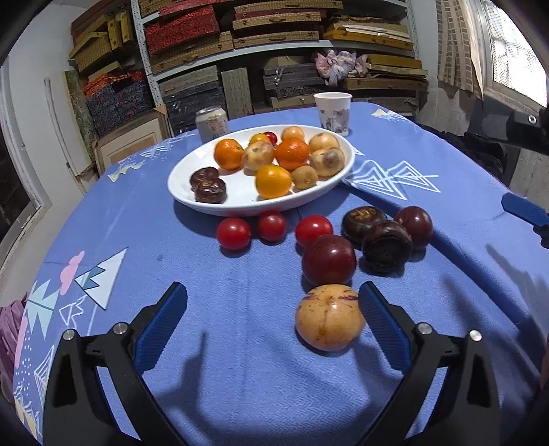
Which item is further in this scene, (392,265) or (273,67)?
(273,67)

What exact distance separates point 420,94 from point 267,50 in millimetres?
1221

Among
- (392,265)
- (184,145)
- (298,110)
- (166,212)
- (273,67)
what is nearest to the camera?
(392,265)

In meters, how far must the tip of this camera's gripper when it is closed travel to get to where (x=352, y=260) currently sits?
0.056

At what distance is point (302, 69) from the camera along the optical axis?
3.483 feet

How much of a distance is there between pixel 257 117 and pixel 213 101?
0.861 meters

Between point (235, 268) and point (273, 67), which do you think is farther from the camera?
point (273, 67)

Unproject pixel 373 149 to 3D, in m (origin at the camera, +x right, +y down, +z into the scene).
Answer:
(0.173, -0.129, 0.312)

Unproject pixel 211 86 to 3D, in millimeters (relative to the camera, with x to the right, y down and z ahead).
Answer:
(-371, -875, 1075)

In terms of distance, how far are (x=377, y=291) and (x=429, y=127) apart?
1798mm

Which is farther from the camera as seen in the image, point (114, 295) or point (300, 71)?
point (300, 71)

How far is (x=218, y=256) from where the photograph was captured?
194 mm

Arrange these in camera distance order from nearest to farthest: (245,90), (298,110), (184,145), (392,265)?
(392,265)
(184,145)
(298,110)
(245,90)

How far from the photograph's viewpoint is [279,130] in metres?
0.359

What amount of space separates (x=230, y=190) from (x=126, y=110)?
1476 mm

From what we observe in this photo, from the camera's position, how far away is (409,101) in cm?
109.9

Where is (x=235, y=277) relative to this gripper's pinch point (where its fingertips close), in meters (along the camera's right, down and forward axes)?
(-0.030, 0.009, 0.044)

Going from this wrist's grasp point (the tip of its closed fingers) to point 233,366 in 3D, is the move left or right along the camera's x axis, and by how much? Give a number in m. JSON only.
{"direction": "left", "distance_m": 0.025}

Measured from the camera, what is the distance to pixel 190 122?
1208 mm

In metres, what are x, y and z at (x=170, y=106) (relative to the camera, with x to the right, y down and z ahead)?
(-0.658, -0.779, 1.107)

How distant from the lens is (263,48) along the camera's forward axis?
93.6cm

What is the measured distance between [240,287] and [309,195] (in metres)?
0.101

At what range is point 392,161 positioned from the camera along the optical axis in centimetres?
27.5

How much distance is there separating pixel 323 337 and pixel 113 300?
0.683 feet

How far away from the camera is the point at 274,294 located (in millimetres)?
157

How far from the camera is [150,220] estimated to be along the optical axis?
0.860 feet

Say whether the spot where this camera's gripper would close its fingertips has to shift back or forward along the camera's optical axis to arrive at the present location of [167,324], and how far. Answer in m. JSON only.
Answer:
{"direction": "back", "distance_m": 0.048}
